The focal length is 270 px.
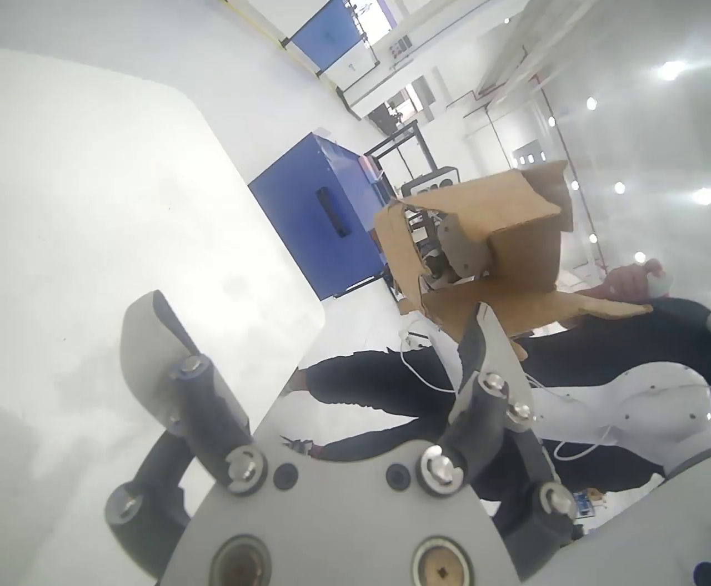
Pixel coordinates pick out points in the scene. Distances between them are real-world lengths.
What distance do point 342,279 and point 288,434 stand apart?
0.890 metres

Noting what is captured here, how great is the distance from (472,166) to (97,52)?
274.32 inches

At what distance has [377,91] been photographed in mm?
5164

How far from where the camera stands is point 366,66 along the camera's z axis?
16.135 ft

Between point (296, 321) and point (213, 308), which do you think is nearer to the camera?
point (213, 308)

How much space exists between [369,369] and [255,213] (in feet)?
2.021

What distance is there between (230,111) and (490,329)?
2.524 meters

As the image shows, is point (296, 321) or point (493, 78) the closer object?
point (296, 321)

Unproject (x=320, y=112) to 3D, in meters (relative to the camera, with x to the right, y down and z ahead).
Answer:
(-0.386, -2.781, 4.014)

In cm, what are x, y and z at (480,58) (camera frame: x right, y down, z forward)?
(285.4, -493.5, 525.1)

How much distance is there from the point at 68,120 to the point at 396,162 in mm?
6272

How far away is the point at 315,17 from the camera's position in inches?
138.70

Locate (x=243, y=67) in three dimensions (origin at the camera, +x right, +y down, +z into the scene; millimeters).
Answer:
(-1003, -2203, 2481)

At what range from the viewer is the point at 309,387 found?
1093 mm

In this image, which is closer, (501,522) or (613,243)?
(501,522)

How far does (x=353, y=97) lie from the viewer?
5.311 m

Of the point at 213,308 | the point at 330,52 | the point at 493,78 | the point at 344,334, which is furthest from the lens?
the point at 493,78

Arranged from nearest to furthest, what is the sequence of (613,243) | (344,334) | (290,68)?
(344,334)
(290,68)
(613,243)

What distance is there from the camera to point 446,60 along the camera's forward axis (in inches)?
204.55

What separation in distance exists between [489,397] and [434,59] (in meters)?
6.544

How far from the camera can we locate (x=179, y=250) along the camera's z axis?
0.388 m

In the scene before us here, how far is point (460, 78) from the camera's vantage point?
18.396 feet

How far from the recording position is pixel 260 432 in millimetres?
1132
